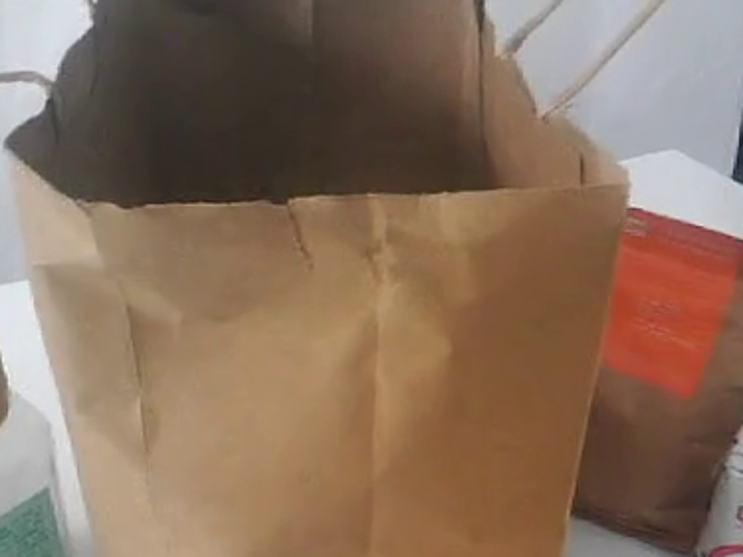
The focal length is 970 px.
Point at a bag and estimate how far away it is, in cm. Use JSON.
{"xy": [319, 246], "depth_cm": 25.2}
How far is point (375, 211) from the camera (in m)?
0.25
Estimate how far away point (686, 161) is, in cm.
102.9
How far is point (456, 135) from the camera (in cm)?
44.4
